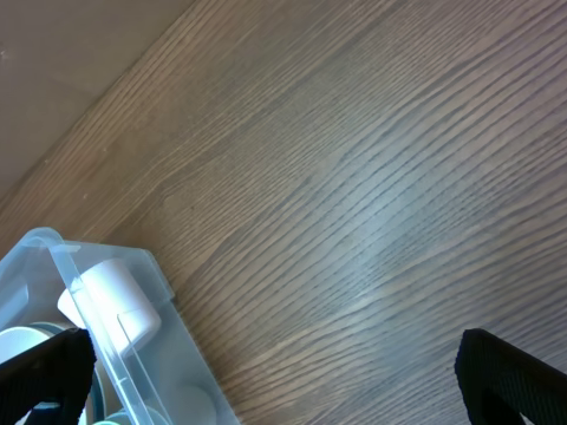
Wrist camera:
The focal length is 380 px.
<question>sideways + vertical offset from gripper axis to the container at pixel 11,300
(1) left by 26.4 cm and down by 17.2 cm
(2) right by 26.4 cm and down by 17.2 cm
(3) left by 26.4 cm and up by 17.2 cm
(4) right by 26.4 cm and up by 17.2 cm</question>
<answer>(1) left by 26.4 cm and down by 17.2 cm</answer>
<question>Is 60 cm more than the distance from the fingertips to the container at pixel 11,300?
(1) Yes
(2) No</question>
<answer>(1) Yes</answer>
